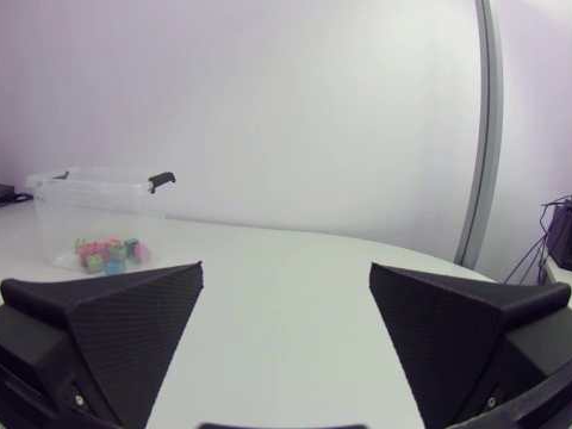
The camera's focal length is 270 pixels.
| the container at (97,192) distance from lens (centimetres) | 34.3 |
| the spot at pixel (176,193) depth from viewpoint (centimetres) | 76.7 |
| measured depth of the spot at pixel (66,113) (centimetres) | 65.9 |
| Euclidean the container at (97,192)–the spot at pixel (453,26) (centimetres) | 109.6 |
